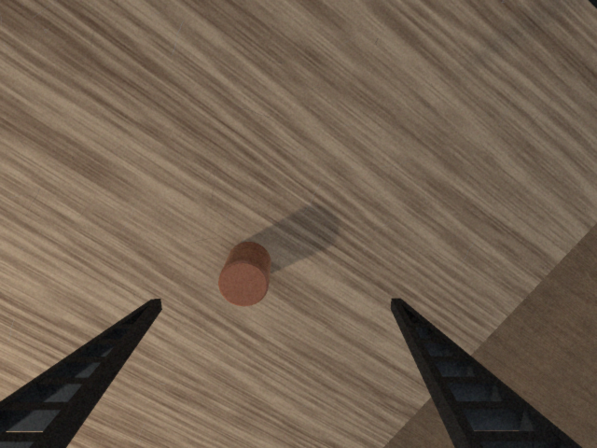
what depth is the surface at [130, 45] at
22.2 cm
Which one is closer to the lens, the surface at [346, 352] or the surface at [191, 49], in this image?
the surface at [191, 49]
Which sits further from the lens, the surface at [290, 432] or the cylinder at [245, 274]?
the surface at [290, 432]
